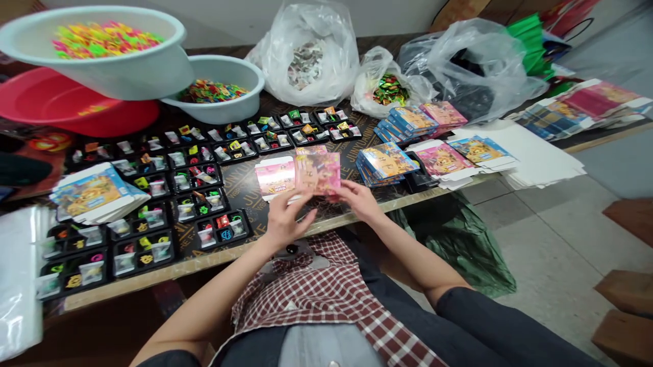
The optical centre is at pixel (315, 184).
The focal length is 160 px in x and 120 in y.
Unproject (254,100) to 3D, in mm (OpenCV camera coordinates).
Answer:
(-218, -400, 569)

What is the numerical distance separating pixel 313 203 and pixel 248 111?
489mm

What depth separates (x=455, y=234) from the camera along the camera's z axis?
69.1cm

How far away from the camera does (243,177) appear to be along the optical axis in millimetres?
484

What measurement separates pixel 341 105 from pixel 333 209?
1.762ft

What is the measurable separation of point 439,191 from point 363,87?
51.9 cm

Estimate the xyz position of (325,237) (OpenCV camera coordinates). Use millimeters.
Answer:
(29, 200, 452)

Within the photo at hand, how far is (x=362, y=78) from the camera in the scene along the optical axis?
0.55 m

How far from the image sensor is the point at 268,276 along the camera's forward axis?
37.2 centimetres

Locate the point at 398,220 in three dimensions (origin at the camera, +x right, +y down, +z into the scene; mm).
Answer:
(307, 173, 587)

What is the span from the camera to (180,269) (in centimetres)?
34.4

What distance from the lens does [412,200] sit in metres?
0.45

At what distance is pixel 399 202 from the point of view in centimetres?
43.7

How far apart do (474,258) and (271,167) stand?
921mm

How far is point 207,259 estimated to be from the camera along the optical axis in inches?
13.97

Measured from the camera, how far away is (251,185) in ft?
1.52

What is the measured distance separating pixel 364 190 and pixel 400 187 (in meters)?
0.23

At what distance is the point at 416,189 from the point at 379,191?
10.6cm
